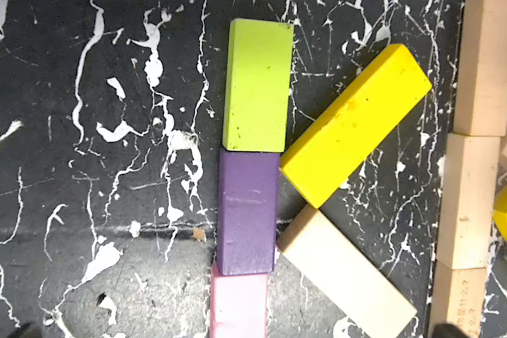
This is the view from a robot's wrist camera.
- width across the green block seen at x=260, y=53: 0.031 metres.
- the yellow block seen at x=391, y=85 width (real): 0.033 metres.
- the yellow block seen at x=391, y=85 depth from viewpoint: 0.209 metres.
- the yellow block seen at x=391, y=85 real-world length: 0.091 metres.
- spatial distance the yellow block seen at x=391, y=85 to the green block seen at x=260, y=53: 0.074 metres.
